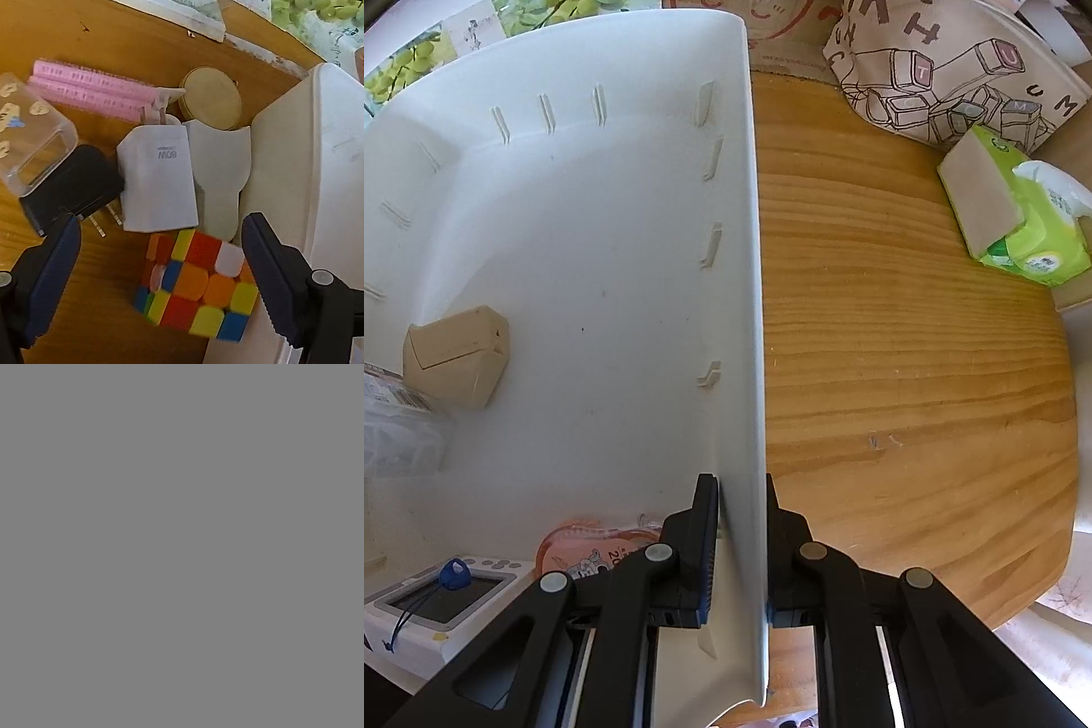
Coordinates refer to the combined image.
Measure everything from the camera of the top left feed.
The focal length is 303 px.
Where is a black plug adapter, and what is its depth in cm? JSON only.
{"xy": [74, 188], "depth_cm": 16.4}
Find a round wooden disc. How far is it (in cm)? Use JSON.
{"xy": [212, 105], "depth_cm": 22.0}
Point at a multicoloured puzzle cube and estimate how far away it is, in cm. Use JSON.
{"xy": [197, 284], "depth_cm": 14.2}
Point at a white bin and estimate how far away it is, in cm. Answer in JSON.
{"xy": [344, 166], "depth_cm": 28.4}
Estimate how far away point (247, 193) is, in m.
0.21
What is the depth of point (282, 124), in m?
0.20
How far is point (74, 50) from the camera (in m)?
0.21
